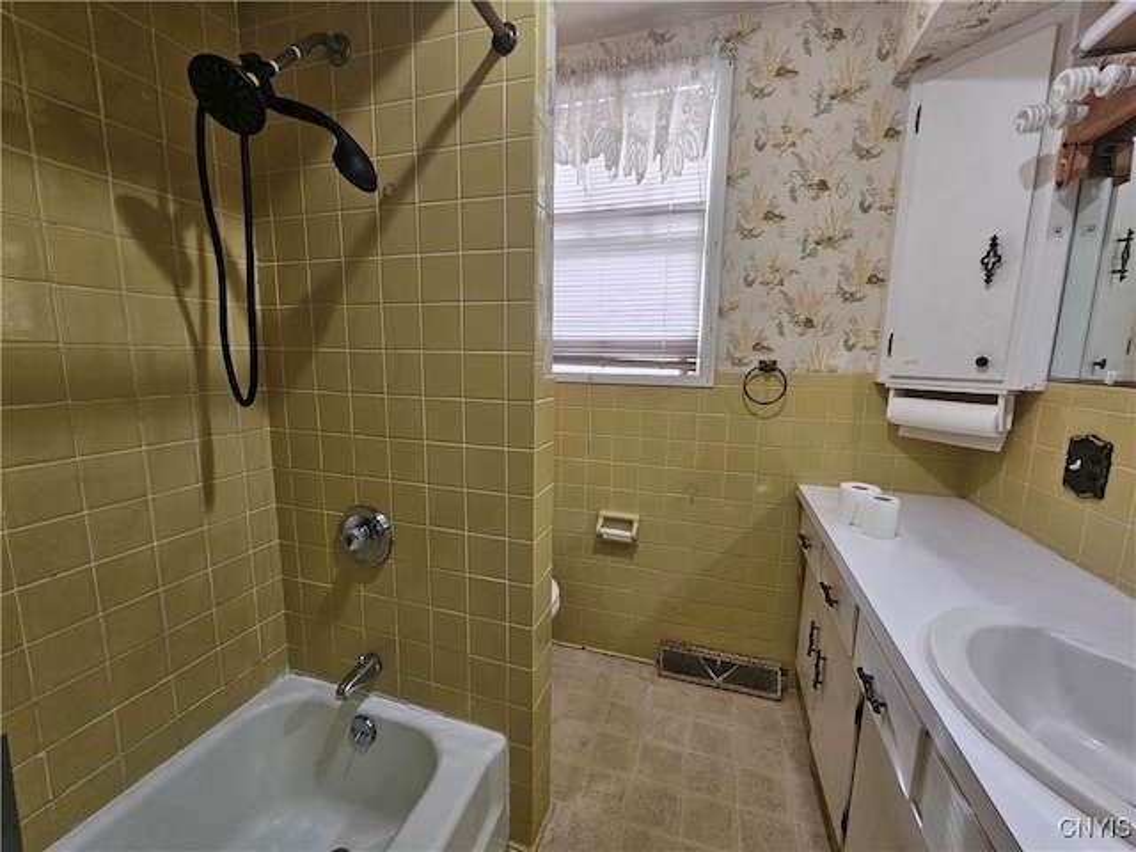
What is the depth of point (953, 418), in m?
1.409
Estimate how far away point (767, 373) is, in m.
1.721
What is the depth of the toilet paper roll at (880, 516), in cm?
123.4
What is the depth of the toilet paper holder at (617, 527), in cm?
193.5
